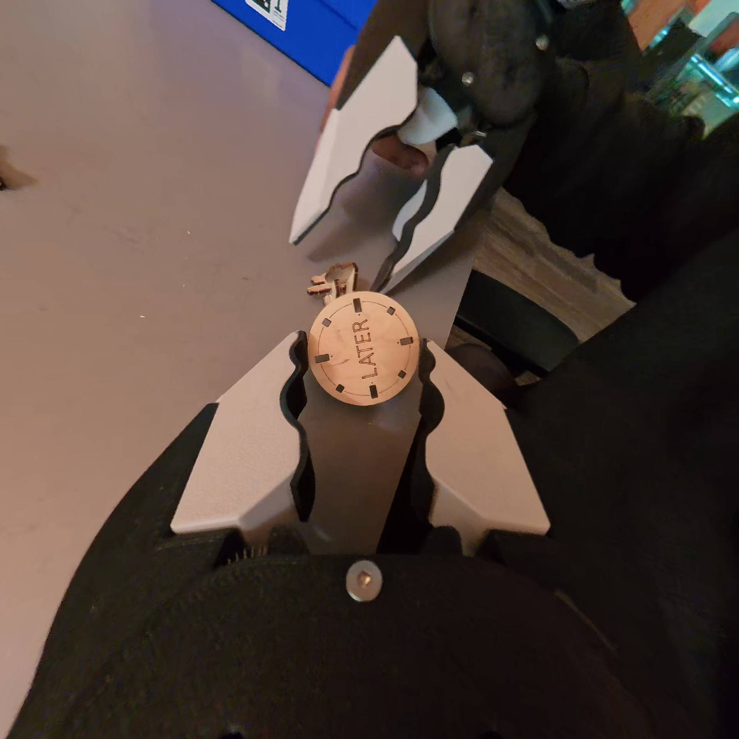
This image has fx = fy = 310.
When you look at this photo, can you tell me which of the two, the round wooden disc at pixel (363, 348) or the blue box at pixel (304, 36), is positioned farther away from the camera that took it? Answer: the blue box
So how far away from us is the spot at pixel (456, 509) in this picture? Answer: 6.7 cm
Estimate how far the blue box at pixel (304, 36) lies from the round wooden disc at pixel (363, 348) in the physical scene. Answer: 32.6 cm
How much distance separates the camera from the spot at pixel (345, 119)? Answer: 14.7 cm
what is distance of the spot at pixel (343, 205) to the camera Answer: 23.7 cm
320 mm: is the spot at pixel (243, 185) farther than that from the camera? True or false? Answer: false
